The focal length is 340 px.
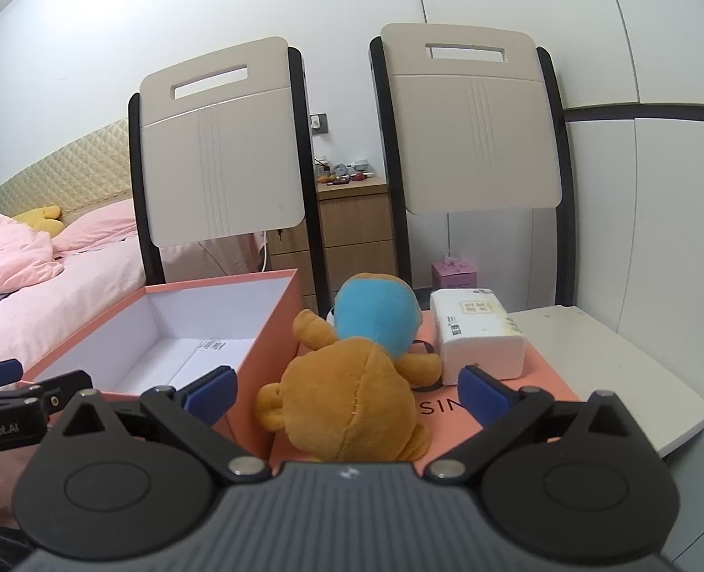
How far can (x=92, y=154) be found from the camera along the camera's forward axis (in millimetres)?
1141

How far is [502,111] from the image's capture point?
47.9cm

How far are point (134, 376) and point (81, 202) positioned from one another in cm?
129.1

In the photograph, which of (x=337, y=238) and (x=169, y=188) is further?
(x=337, y=238)

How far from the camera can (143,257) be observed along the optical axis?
54.6 cm

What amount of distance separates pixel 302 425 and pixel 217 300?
38.1 centimetres

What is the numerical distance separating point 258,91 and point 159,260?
356 millimetres

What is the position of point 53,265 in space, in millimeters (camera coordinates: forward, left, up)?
(632, 777, 55)

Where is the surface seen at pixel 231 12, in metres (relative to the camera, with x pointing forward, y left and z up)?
(1.081, 0.530, 1.222)

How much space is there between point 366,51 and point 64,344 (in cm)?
142.5

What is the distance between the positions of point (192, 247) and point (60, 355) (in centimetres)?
47.0

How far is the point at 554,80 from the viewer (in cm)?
45.5

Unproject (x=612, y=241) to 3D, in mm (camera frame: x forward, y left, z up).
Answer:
(432, -424, 72)

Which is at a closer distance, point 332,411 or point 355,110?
point 332,411

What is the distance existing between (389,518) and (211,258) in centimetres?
88.5

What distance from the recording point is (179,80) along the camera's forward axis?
1.554 ft

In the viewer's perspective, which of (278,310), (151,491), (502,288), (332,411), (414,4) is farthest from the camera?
(414,4)

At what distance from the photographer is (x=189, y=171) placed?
0.515 meters

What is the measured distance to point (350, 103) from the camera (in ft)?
4.127

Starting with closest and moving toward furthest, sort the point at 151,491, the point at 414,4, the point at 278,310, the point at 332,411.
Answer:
the point at 151,491
the point at 332,411
the point at 278,310
the point at 414,4

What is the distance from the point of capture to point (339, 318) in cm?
31.8

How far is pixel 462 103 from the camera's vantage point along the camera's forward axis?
477 millimetres
